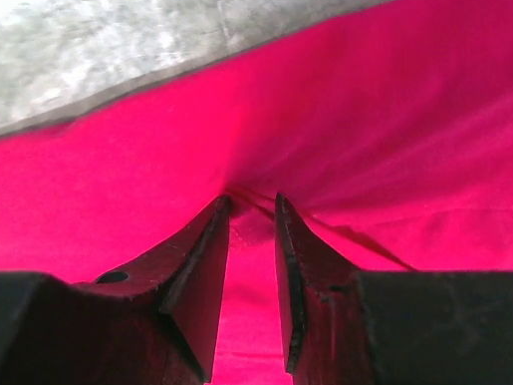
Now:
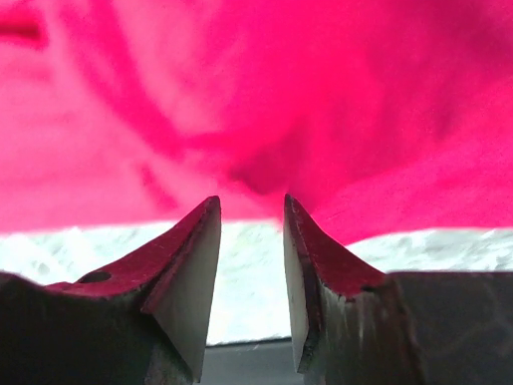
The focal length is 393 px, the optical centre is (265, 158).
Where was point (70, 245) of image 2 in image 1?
out of view
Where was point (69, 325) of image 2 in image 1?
on the gripper
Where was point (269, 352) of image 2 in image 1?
out of view
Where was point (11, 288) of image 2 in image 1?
on the gripper
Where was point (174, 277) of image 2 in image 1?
on the gripper
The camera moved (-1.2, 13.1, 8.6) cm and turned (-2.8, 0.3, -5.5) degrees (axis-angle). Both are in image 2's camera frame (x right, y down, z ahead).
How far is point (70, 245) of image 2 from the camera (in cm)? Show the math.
Same point in image 1: out of view, so can't triangulate
Estimated depth ≈ 22.0 cm
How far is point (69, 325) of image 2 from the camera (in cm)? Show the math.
Same point in image 1: it moves with the camera, so can't triangulate
Estimated depth ≈ 4.6 cm
